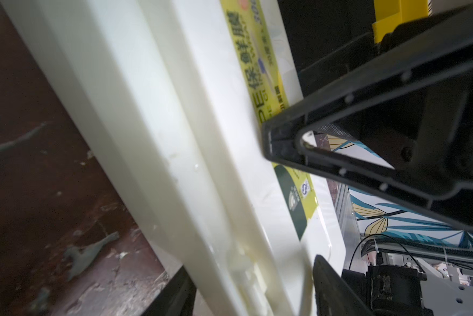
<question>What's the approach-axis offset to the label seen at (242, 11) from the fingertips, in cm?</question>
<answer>About 2.5 cm</answer>
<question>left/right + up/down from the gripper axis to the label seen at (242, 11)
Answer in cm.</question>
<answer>Left 0.4 cm, up 10.5 cm</answer>
